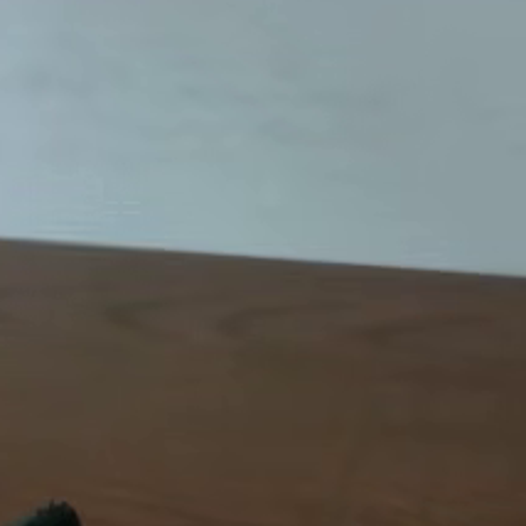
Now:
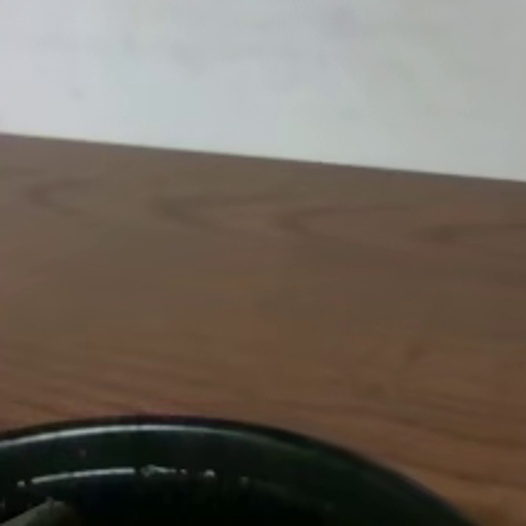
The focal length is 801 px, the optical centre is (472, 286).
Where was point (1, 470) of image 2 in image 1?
out of view
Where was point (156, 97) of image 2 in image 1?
[96, 199]
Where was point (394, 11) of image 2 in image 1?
[324, 122]
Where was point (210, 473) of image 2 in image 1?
out of view
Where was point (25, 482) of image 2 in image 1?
out of view
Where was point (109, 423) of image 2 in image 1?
out of view
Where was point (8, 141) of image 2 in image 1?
out of view
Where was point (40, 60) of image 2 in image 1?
out of view
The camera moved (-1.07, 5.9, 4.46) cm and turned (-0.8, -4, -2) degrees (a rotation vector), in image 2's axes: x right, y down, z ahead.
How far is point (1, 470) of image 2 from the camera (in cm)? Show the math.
Match in image 1: out of view, so can't triangulate
Depth by eye ≈ 31.7 cm
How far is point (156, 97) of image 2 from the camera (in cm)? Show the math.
Match in image 1: (96, 199)
Lens distortion: small
With the camera's turn undone = (96, 199) rotated by (0.8, 4, 2) degrees = (165, 179)
Shift in y = 179 - 97 = 82 px
Pixels from centre = 179 - 286 = -107 px
Depth = (focal length · move down - pixels from centre · move ahead) / shift = (801 · 5.9 - (-107) · 4.46) / 82 = (4725.9 - (-477.22)) / 82 = 5203.12 / 82 = 63.5 cm
